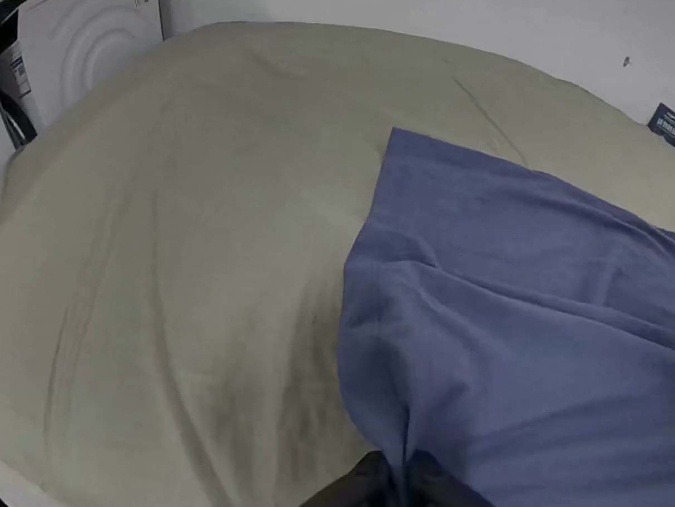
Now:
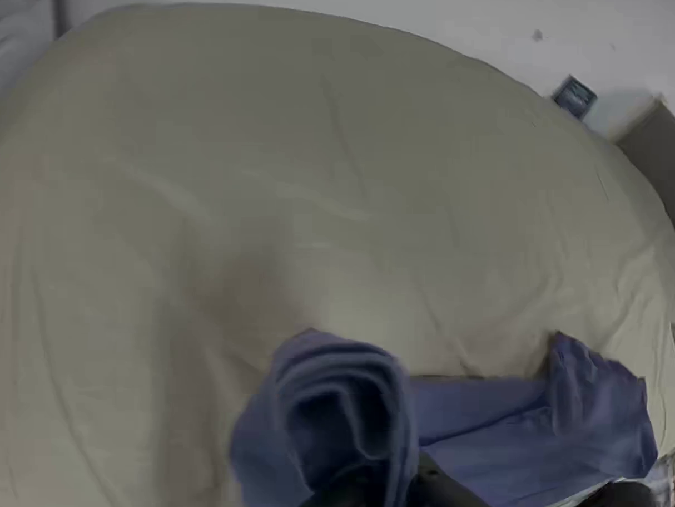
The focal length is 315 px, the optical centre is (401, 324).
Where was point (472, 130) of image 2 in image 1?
[598, 138]
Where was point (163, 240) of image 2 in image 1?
[329, 171]
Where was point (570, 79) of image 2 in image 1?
[661, 107]
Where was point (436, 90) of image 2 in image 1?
[557, 103]
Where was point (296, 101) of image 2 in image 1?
[441, 91]
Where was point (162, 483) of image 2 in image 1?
[296, 442]
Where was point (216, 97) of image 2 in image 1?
[362, 78]
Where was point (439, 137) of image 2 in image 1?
[575, 138]
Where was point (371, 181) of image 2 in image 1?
[533, 160]
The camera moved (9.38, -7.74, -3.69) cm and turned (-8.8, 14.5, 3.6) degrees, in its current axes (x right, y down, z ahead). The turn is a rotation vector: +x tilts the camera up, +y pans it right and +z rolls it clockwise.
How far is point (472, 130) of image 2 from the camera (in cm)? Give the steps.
In image 1: (598, 138)
Lens distortion: too large to triangulate
Estimated depth ≈ 48.7 cm
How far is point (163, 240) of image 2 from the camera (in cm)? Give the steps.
In image 1: (329, 171)
Lens distortion: too large to triangulate
Estimated depth ≈ 22.8 cm
